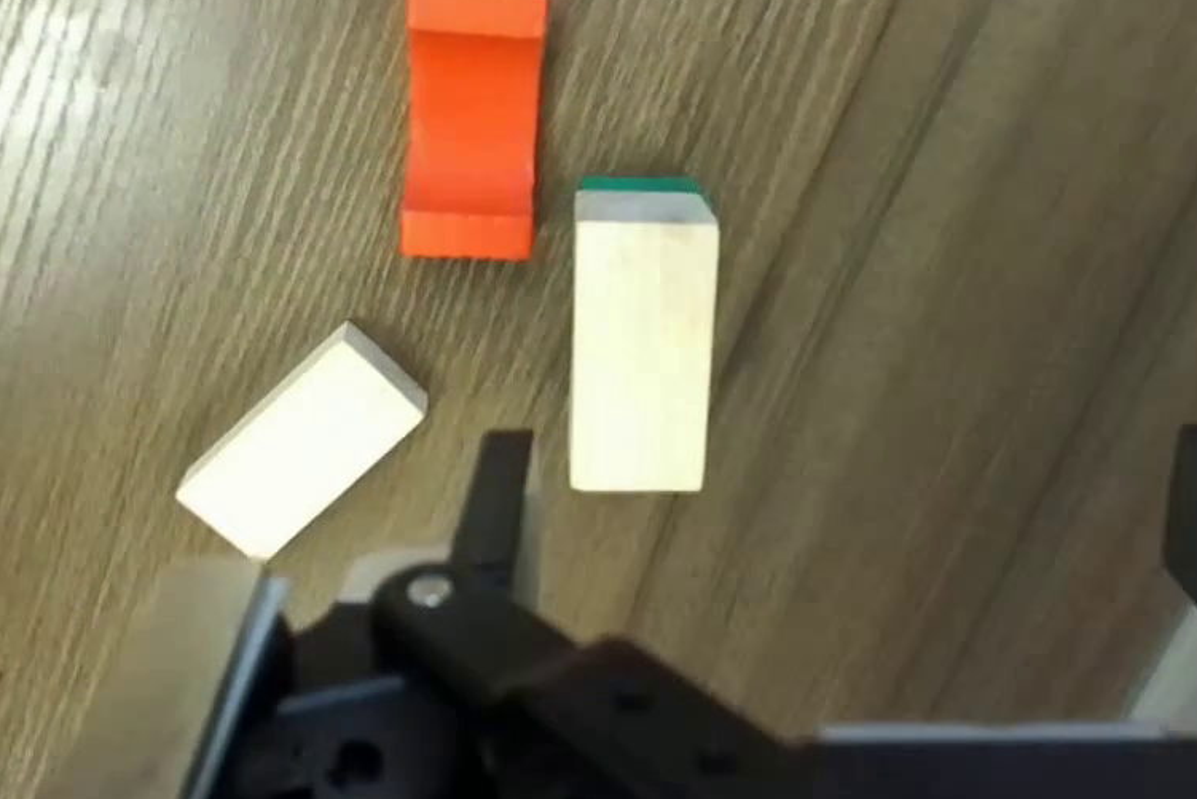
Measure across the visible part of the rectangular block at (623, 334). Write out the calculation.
Physical size ≈ 3.2 cm
Edge pixels: (570, 333), (715, 337)
Apparent size = √((715 − 570)² + (337 − 333)²) = 145 px
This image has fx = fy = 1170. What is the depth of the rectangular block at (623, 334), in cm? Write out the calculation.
Distance = focal length × physical size ÷ apparent size = 1170 × 3.2 ÷ 145 = 25.8 cm
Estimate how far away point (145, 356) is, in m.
0.30
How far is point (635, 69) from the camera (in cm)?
28.7
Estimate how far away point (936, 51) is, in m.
0.29
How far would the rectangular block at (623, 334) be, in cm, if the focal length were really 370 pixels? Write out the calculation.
Distance = focal length × physical size ÷ apparent size = 370 × 3.2 ÷ 145 = 8.2 cm
